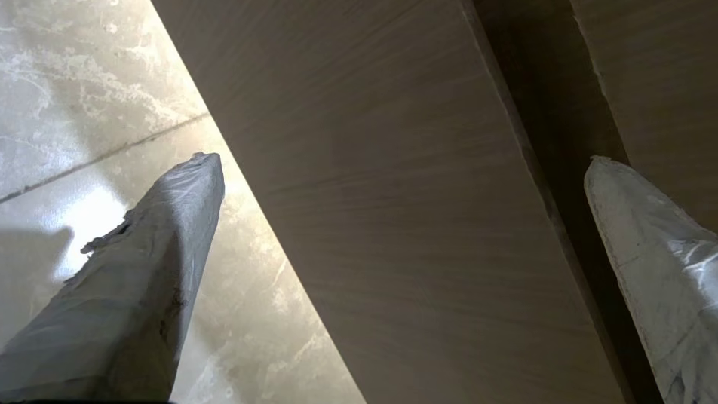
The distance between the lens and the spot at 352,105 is 0.22 m.
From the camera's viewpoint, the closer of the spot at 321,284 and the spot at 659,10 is the spot at 659,10.
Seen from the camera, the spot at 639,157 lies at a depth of 0.13 m.
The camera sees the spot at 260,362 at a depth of 0.59 m.
